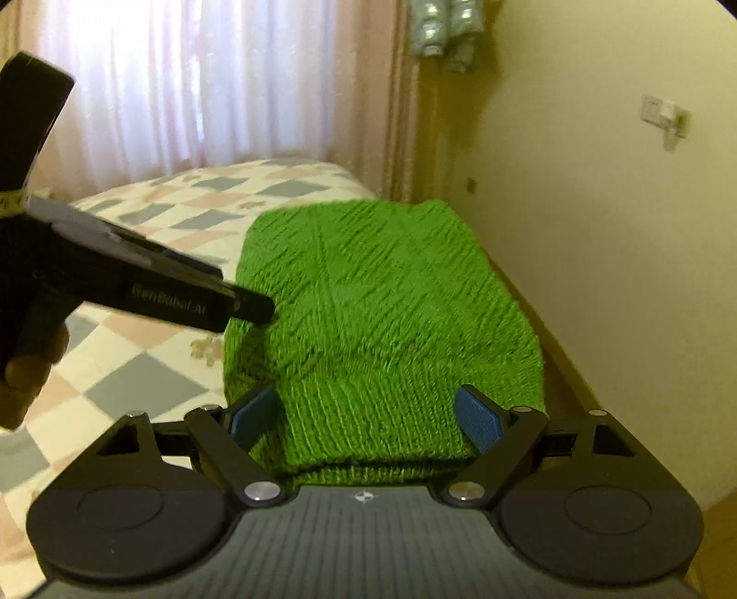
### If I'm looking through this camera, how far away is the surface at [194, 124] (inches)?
56

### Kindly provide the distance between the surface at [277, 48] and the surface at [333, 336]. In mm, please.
1764

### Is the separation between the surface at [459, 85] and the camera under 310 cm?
Yep.

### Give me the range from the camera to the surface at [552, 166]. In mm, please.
1158

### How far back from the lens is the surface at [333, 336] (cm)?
20

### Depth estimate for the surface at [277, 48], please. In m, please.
1.28

